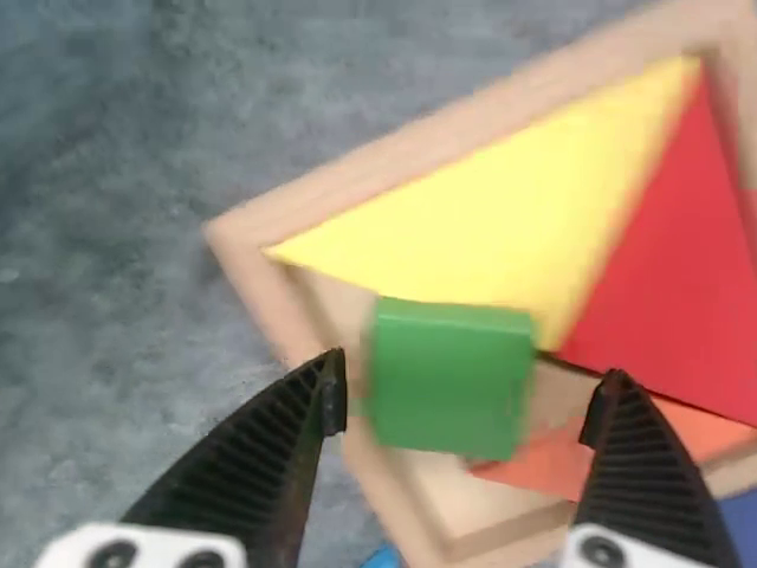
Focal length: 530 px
Pushing the red triangle @ [674, 272] away from the yellow triangle @ [509, 238]: left or right, camera view?
Answer:
right
Does a band rising from the image's bottom edge touch the yellow triangle @ [509, 238] before it touches the green square?
Answer:
no
If a visual-servo error is the red triangle @ [674, 272]'s pixel position minus the yellow triangle @ [509, 238]'s, does the x part of that error point left or right?
Answer:
right
